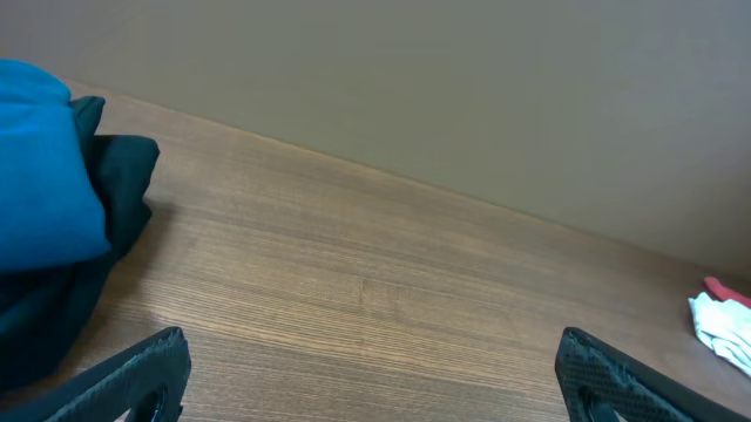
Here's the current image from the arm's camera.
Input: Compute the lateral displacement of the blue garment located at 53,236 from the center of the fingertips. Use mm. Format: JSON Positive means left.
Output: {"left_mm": 172}
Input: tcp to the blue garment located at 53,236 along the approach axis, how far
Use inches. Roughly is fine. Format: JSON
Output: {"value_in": 4}
